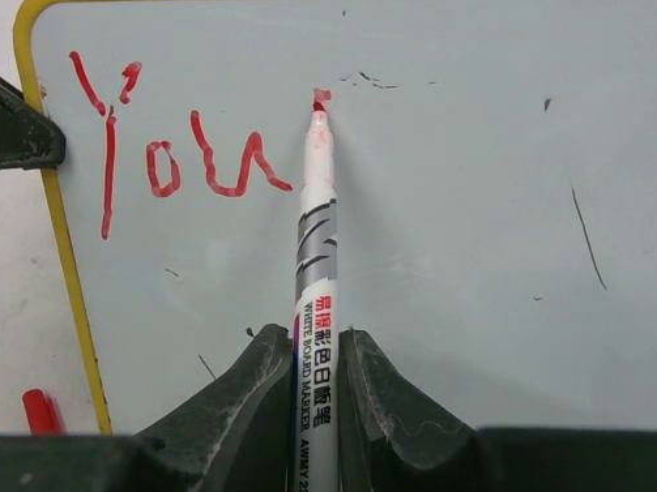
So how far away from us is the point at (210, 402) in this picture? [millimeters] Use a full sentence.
From where the picture was taken, the point at (210, 402) is about 88 mm away.
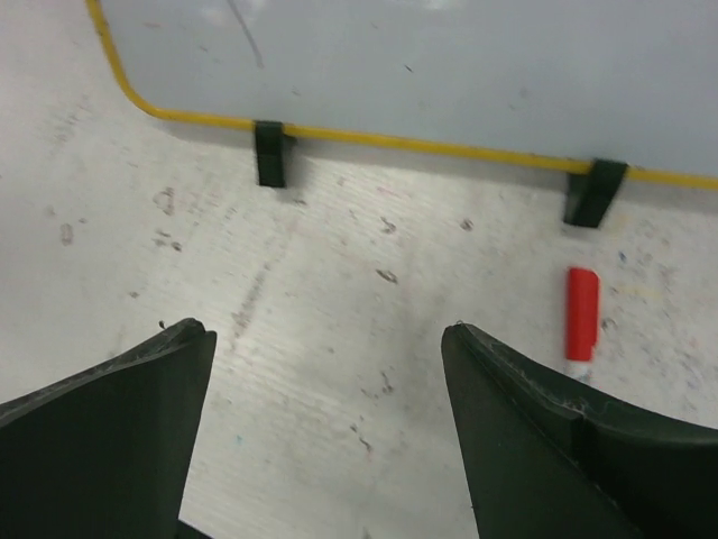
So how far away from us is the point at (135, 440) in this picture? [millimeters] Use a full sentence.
From where the picture was taken, the point at (135, 440) is about 88 mm away.
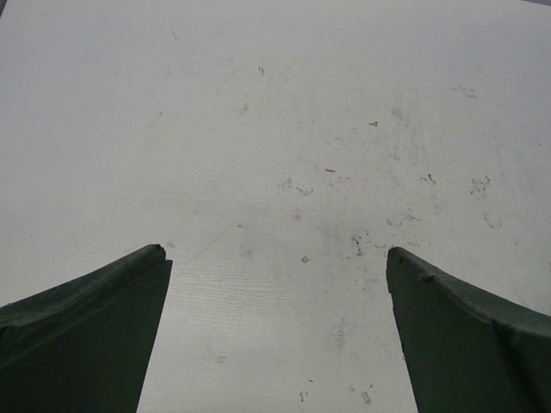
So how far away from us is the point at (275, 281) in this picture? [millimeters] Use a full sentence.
From where the picture was taken, the point at (275, 281) is about 376 mm away.
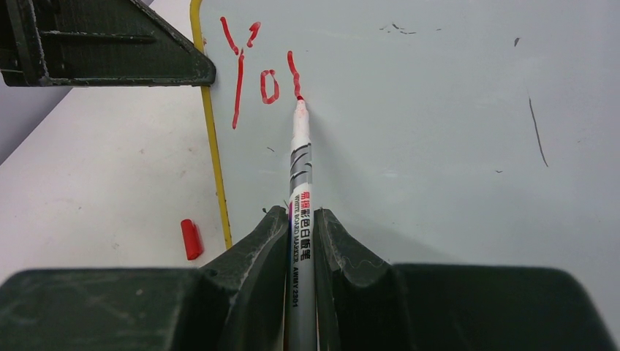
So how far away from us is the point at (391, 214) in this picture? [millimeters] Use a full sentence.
From where the picture was taken, the point at (391, 214) is about 184 mm away.
